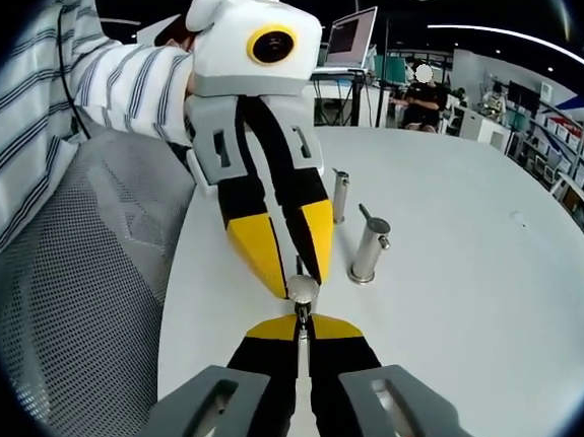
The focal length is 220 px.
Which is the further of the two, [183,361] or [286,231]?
[286,231]

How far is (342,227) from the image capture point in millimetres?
248

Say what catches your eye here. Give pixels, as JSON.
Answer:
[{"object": "thin cotter pin", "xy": [304, 330]}]

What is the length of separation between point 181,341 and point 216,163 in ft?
0.487

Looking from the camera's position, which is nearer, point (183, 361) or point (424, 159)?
point (183, 361)

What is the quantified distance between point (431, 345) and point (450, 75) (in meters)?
6.207

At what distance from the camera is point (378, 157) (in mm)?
405

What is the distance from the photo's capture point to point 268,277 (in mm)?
103

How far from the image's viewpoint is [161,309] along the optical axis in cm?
19.9

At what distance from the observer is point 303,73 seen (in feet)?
0.380

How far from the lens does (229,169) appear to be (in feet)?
0.351

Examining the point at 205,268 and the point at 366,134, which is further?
the point at 366,134

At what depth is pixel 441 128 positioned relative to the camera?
173.0cm

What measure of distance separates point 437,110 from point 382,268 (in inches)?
90.70

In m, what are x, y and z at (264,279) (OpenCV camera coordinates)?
(-0.014, 0.031, 0.105)

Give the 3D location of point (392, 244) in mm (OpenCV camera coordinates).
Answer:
(114, 30, 224)

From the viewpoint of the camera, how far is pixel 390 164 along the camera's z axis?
1.251ft

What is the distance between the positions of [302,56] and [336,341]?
0.492 feet
